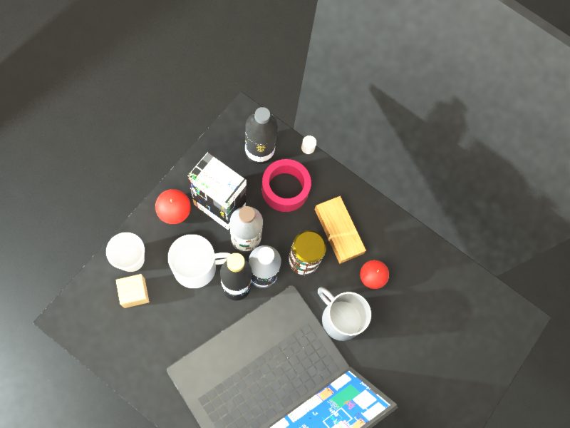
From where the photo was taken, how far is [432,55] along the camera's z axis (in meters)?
1.43

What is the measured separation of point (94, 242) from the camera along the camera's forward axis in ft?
6.96

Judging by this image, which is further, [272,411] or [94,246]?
[94,246]

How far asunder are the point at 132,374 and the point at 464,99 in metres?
0.96

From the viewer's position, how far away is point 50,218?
2.14 m

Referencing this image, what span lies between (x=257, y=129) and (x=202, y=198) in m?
0.18

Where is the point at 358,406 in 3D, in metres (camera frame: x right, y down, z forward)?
(0.132, 0.349, 1.137)

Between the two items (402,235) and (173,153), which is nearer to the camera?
(402,235)

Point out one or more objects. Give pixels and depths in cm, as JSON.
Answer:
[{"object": "laptop", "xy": [276, 374], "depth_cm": 125.4}, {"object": "cup", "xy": [126, 252], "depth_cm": 131.6}]

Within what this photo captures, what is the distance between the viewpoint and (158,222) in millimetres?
1343

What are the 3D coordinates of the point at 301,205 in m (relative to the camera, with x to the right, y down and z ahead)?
(0.037, -0.018, 1.376)

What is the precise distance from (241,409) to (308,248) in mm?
341

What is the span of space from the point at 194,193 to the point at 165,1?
1.41 metres

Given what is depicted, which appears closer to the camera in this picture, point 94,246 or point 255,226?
point 255,226

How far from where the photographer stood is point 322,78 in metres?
1.83

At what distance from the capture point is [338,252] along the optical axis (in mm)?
1321

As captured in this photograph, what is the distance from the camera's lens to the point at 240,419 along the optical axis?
122.4cm

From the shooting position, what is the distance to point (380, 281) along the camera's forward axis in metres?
1.29
